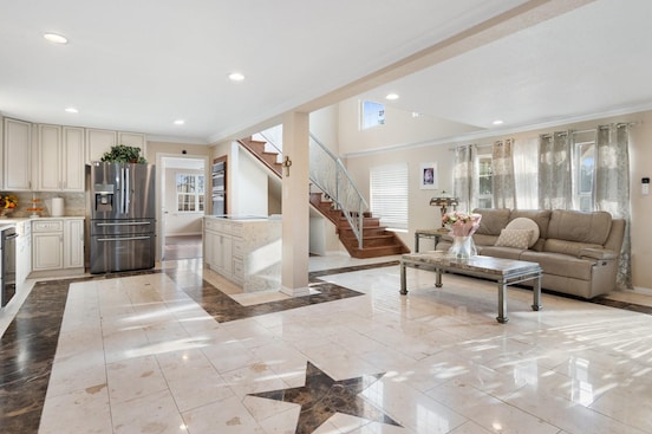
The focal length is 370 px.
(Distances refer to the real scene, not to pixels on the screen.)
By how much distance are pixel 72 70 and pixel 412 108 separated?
402cm

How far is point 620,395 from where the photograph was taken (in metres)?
2.36

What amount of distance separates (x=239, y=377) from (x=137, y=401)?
0.62m

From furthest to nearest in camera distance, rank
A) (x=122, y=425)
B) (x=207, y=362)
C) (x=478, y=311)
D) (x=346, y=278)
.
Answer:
(x=346, y=278)
(x=478, y=311)
(x=207, y=362)
(x=122, y=425)

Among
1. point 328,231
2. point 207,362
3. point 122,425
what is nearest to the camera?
point 122,425

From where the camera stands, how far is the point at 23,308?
13.8 ft

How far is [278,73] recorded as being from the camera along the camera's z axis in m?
3.70

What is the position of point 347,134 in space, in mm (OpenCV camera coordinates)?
(566, -2148, 9489)

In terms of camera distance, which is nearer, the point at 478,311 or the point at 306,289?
the point at 478,311

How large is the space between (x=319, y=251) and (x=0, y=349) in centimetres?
593

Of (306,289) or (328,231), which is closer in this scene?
(306,289)

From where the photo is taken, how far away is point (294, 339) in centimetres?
327

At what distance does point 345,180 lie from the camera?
8721 millimetres

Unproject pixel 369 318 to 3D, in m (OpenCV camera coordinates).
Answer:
(0.44, 1.04, 3.84)

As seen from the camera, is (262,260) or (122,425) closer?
(122,425)

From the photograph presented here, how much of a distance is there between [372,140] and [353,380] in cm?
693

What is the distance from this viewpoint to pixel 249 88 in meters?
4.20

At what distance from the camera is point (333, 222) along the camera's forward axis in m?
8.12

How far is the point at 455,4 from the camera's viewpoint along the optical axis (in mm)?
2329

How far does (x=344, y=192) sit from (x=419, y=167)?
184 centimetres

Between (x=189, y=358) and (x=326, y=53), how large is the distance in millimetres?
2740

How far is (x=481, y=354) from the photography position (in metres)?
2.98

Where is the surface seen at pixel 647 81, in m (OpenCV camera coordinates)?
(3.48, -1.47, 3.91)
